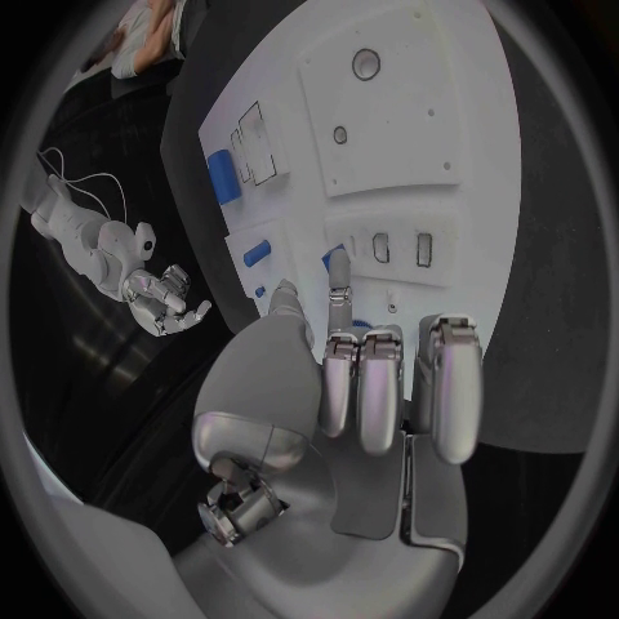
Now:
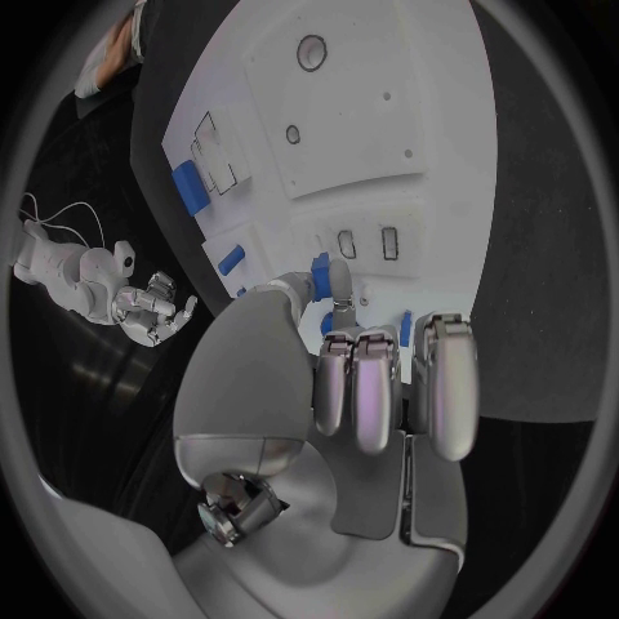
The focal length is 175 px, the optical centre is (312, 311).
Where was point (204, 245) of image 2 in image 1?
[227, 239]
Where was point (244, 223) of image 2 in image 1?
[275, 219]
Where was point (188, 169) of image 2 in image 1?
[224, 158]
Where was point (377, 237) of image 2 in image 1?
[412, 243]
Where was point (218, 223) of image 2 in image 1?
[246, 217]
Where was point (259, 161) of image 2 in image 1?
[301, 158]
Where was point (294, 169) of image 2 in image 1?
[337, 168]
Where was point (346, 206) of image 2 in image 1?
[384, 210]
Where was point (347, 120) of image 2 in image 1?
[393, 128]
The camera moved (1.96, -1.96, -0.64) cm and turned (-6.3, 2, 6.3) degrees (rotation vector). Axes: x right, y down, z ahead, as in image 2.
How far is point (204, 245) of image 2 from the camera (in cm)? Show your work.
Same point in image 1: (227, 239)
Lens distortion: too large to triangulate
Depth by eye ≈ 24.8 cm
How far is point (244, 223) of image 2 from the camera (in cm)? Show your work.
Same point in image 1: (275, 219)
Lens distortion: too large to triangulate
Depth by eye ≈ 19.2 cm
